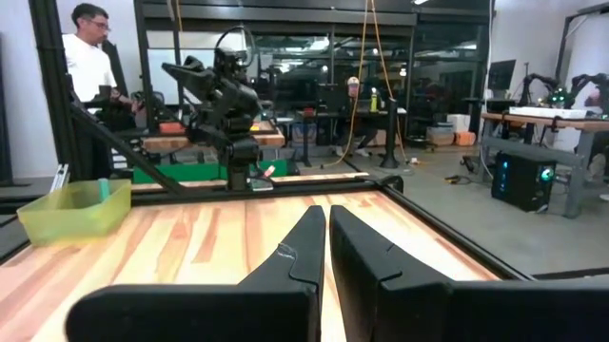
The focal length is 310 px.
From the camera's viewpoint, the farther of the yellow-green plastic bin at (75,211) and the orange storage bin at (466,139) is the orange storage bin.
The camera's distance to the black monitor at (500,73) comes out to 3802 mm.
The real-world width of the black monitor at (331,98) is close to 424 mm.
